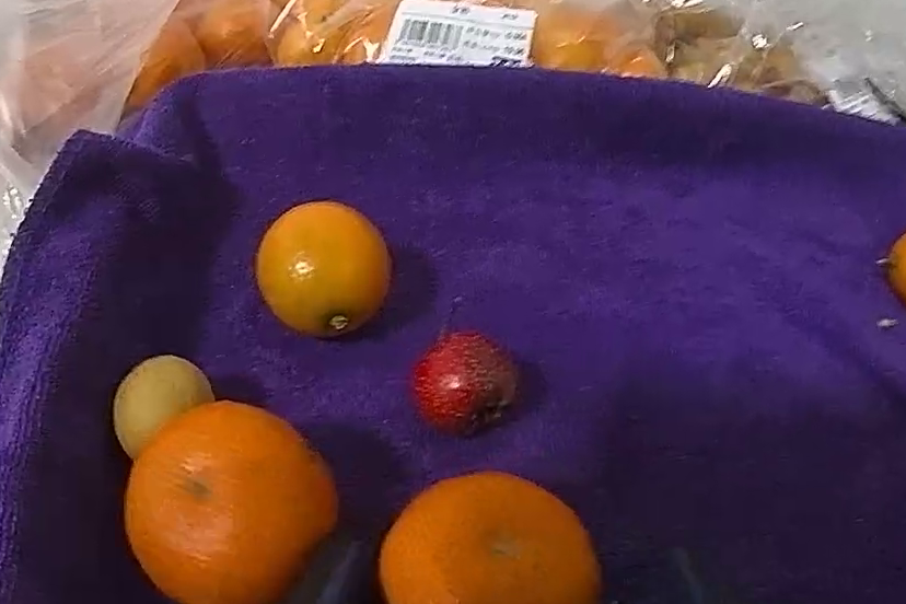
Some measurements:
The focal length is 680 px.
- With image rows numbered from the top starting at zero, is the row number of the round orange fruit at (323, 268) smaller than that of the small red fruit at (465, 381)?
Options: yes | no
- yes
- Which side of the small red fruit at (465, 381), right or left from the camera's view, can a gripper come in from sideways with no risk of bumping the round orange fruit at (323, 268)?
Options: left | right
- right
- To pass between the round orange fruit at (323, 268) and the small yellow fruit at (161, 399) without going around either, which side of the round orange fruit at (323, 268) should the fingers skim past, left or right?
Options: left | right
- left
